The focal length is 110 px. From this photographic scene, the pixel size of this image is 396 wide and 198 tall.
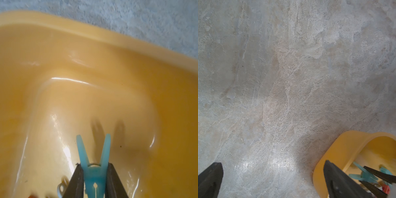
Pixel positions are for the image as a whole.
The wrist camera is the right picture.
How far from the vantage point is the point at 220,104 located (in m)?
0.167

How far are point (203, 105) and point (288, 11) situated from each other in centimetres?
21.9

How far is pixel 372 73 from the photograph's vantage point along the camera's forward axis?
281 mm

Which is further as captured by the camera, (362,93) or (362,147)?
(362,93)

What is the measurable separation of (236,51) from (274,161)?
198mm

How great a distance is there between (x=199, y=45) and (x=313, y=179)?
0.300m

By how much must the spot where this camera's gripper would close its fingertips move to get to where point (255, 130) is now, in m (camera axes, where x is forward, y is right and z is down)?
(0.097, -0.055, 0.000)

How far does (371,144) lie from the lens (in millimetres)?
258

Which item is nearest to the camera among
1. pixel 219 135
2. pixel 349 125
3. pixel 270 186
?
pixel 219 135

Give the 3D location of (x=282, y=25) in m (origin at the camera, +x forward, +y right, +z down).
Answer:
(0.206, -0.029, -0.125)

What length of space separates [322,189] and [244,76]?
21.8 centimetres

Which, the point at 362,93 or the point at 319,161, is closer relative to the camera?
the point at 319,161

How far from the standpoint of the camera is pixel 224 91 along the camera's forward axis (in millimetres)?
169

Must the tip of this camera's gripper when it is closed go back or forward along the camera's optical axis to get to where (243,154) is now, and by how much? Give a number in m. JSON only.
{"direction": "forward", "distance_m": 0.088}

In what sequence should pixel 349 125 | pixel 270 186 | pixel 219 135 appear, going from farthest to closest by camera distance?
pixel 349 125, pixel 270 186, pixel 219 135

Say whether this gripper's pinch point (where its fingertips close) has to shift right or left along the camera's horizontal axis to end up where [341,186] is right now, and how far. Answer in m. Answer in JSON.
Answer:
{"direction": "right", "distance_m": 0.047}

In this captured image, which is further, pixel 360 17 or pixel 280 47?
pixel 360 17

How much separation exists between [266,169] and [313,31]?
0.261 meters

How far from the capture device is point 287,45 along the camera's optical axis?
0.210 meters

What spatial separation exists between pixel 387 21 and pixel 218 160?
1.414 ft

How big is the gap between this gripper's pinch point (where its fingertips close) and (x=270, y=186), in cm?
14.9

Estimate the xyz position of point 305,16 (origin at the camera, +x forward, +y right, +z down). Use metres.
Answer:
(0.222, 0.013, -0.146)

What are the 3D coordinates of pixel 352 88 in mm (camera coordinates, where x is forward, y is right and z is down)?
(262, 111, -20)

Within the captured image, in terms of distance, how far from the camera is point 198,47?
0.508 feet

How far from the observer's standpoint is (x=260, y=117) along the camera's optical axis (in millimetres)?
191

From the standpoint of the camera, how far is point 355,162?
259 mm

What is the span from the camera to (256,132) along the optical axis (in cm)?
18.9
